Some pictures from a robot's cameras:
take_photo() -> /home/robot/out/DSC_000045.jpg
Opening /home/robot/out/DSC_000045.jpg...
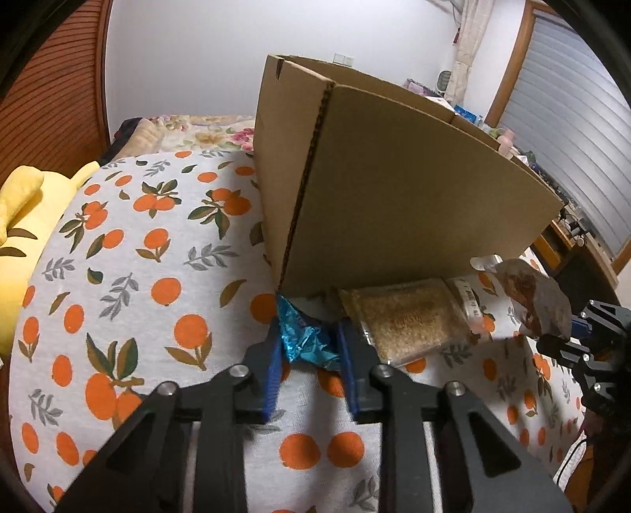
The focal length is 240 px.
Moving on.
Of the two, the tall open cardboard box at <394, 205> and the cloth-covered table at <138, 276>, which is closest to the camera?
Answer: The tall open cardboard box
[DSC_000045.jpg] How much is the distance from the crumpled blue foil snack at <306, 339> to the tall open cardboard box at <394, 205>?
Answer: 7.5 centimetres
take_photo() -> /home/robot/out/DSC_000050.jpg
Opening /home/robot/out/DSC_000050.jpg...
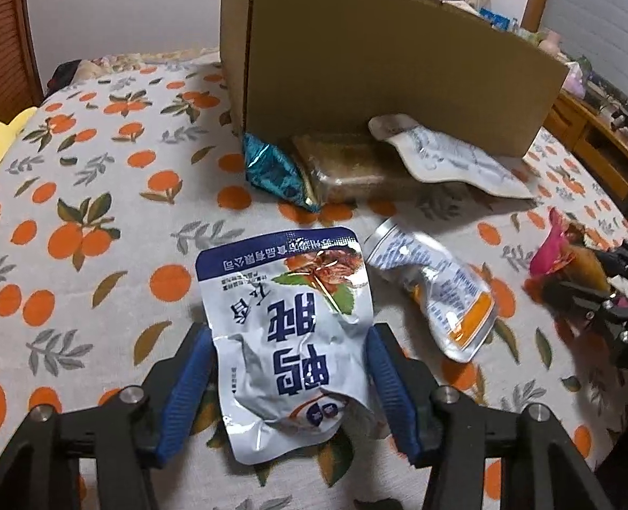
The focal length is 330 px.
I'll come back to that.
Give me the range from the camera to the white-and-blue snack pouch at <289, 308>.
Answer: 11.4 centimetres
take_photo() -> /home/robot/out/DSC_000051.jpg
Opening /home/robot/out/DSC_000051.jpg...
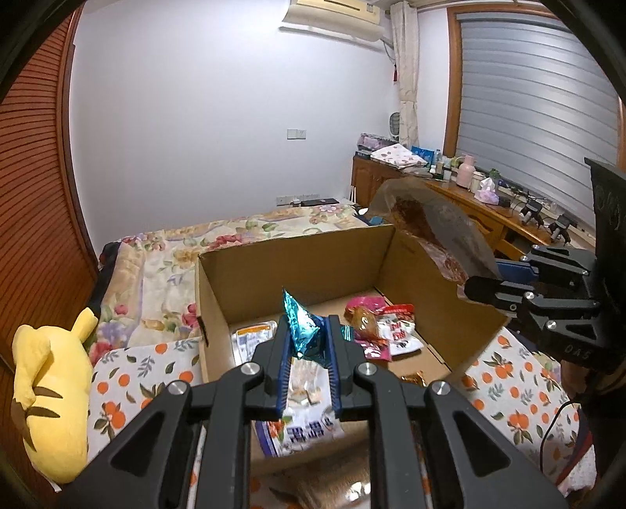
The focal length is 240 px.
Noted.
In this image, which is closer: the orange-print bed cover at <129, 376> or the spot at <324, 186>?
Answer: The orange-print bed cover at <129, 376>
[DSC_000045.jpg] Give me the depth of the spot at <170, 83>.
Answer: 119.9 centimetres
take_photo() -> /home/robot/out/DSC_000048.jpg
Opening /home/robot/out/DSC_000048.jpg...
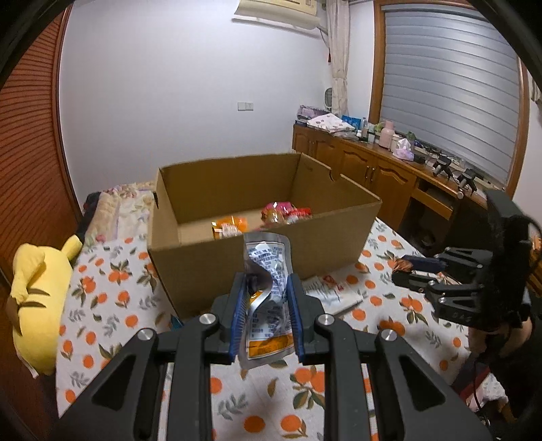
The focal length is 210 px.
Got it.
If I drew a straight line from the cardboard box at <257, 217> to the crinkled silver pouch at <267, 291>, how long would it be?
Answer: 33.7 centimetres
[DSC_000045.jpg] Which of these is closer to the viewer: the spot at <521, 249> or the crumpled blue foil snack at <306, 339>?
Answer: The crumpled blue foil snack at <306, 339>
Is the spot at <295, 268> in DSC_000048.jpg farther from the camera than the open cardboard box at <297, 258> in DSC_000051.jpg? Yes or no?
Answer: No
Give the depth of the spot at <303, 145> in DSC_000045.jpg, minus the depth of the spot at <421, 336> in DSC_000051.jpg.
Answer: -24.6 centimetres
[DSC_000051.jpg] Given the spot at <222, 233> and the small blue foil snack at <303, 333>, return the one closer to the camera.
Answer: The small blue foil snack at <303, 333>
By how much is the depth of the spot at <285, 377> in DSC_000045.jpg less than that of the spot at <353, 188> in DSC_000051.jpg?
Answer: 215.9 centimetres
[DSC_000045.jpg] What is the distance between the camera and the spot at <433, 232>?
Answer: 12.7 centimetres
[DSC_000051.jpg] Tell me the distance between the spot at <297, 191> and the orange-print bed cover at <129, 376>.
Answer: 205.9 centimetres
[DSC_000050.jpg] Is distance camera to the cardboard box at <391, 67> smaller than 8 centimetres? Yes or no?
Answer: No
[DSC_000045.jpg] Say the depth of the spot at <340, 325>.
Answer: 11.5 centimetres
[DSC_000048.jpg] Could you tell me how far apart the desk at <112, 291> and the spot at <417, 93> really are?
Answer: 214.8 centimetres
